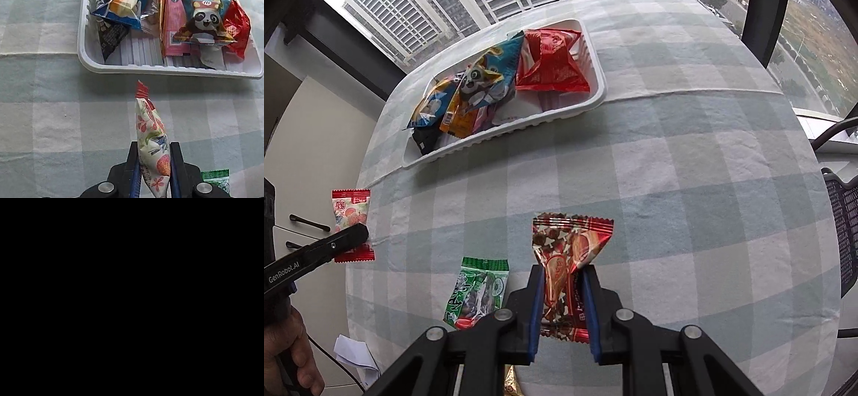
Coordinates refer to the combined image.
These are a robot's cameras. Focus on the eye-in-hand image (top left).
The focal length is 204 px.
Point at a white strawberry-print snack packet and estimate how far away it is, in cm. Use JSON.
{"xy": [152, 139], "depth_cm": 10.3}
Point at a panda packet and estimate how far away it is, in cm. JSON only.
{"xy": [204, 18], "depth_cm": 22.9}
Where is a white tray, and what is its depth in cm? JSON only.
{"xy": [170, 69], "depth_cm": 23.0}
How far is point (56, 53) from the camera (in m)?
0.218
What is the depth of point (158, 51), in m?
0.267
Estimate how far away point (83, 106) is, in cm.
21.4
